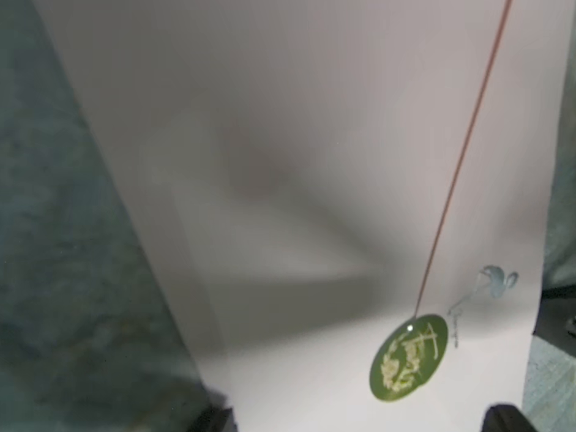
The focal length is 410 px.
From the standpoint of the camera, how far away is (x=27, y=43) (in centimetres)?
6.1

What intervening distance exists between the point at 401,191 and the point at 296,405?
0.200 feet

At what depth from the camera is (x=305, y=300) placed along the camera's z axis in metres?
0.100

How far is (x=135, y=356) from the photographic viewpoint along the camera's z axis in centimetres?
8.8

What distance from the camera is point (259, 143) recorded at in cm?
7.9

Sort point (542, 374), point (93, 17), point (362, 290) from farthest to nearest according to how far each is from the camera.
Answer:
point (542, 374) → point (362, 290) → point (93, 17)

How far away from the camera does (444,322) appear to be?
0.417ft

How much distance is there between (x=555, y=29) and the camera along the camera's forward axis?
0.096 metres

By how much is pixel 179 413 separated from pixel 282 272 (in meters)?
0.037

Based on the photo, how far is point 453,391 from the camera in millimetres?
146

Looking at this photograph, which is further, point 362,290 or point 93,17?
point 362,290

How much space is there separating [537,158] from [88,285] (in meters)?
0.118

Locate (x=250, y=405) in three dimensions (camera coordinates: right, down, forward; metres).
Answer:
(-0.008, 0.043, 0.106)

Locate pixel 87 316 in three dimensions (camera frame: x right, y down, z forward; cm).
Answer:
(-3.4, 1.6, 8.1)

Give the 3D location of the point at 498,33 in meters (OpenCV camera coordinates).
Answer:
(0.050, -0.041, 0.089)

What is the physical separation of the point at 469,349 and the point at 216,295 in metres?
0.098

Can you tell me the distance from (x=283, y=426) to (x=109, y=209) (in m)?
0.073

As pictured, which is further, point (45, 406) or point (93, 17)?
point (45, 406)

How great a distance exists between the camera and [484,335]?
0.460 feet

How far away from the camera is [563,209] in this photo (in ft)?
0.429

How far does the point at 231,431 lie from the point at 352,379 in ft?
0.123

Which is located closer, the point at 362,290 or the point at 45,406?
the point at 45,406

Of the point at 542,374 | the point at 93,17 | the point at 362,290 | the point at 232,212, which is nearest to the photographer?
the point at 93,17
